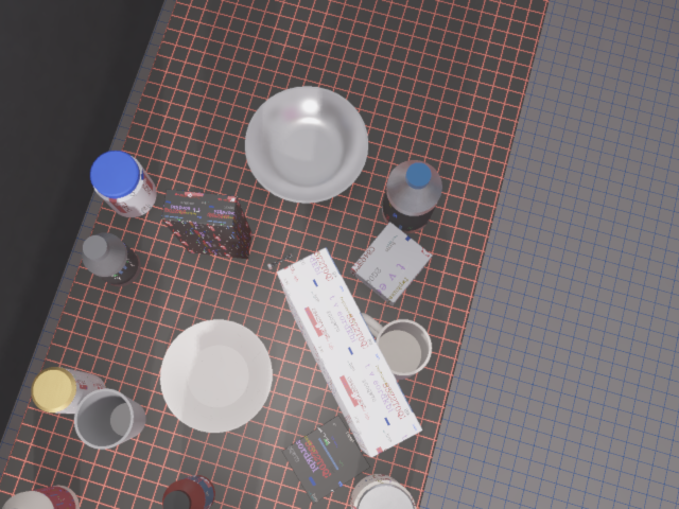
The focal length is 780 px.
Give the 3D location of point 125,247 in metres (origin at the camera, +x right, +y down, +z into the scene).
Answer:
(-0.276, -0.009, 1.003)

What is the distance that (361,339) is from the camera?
0.77 meters

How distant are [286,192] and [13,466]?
1.678 feet

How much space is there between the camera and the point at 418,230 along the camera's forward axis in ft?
3.57

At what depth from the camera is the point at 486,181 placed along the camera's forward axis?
1.11 meters

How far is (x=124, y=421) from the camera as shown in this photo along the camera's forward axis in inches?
40.41

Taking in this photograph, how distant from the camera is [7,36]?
1.21 metres

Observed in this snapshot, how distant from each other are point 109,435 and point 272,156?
0.43 m

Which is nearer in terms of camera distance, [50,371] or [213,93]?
[50,371]

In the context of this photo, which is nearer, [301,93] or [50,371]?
[50,371]

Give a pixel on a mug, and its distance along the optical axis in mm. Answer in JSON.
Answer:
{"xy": [401, 345], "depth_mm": 1052}

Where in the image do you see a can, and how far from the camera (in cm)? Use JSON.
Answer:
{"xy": [63, 389], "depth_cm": 90.7}

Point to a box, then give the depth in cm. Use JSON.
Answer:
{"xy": [326, 459], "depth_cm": 99.4}

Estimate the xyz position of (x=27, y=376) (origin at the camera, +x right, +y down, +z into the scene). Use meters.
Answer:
(-0.660, 0.259, 1.639)

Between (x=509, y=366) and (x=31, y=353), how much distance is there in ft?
3.31

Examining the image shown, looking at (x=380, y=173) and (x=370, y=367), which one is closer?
(x=370, y=367)

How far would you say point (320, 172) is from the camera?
110.3 centimetres

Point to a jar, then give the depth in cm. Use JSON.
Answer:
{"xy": [123, 183], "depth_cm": 99.4}

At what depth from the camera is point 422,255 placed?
105.3cm

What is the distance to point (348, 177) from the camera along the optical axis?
1.08m

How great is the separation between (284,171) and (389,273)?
21.0cm
